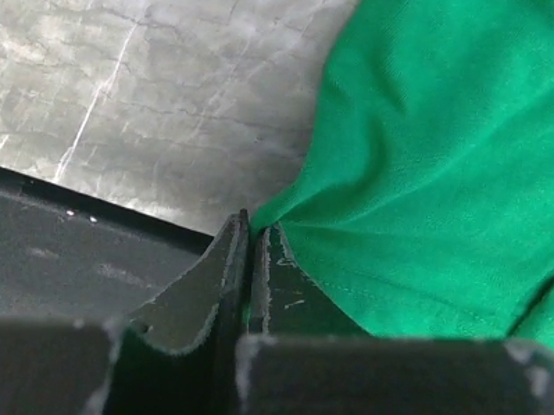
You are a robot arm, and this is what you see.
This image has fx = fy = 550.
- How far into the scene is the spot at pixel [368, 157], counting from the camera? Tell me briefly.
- It's 6.0 inches away.
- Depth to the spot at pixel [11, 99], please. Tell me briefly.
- The spot at pixel [11, 99] sits about 5.3 inches away.
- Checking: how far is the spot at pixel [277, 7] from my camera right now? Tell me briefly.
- Close to 5.0 inches.
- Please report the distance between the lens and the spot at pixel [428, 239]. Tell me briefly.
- About 6.7 inches.
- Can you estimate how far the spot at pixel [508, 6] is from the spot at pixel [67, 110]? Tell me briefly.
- The distance is about 4.6 inches.
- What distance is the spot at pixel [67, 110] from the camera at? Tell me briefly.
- I'd say 5.5 inches.
